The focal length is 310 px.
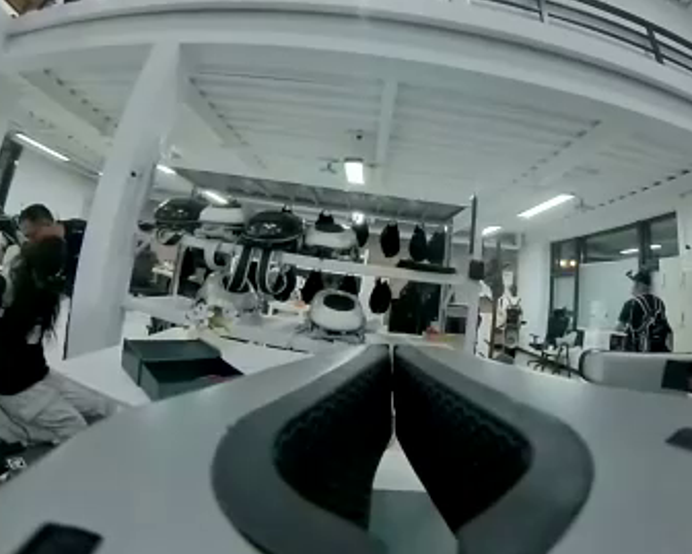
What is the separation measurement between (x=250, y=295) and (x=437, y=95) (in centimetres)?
197.8

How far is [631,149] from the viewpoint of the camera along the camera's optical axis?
217.1 centimetres

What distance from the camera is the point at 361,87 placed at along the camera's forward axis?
7.107ft

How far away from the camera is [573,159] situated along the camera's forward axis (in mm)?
2433

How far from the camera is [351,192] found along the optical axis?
1.655 m

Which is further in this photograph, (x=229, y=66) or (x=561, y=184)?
(x=561, y=184)

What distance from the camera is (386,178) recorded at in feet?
12.525

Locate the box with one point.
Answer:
(178,367)

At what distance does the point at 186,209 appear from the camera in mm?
1766

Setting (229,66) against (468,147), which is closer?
(229,66)

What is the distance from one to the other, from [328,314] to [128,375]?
39.23 inches

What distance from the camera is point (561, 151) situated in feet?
8.213

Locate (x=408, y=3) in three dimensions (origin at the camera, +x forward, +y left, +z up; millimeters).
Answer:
(1343, -329, 1591)

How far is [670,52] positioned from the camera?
57.82 inches

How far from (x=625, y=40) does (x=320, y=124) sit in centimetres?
304.3

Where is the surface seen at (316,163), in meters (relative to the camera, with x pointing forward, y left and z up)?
(3.846, 0.413, 1.440)

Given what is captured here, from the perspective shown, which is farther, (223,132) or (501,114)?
(223,132)

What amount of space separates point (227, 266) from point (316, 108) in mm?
1844
